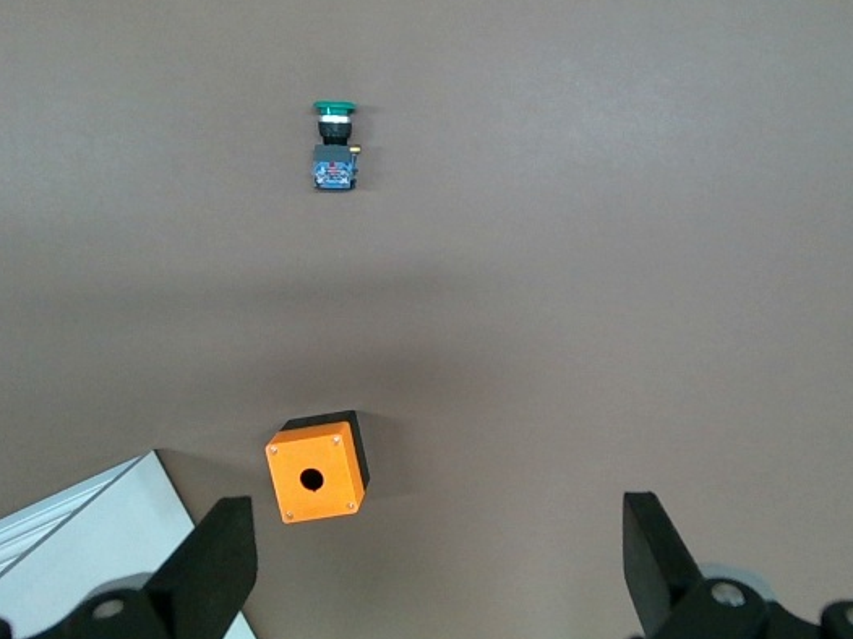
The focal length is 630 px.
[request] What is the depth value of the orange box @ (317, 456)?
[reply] 0.571m.
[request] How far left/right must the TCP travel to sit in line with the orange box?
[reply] Left 0.135m.
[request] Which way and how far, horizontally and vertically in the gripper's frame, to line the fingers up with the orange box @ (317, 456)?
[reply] Left 0.135m and down 0.151m.
